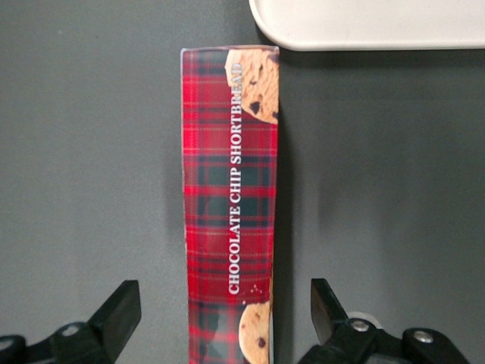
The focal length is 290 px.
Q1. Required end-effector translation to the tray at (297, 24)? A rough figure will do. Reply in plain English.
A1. I'd say 5cm right, 15cm up and 5cm forward.

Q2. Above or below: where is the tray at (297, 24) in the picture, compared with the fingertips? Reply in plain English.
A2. The tray at (297, 24) appears above the fingertips in the picture.

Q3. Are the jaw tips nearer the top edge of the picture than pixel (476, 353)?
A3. Yes.

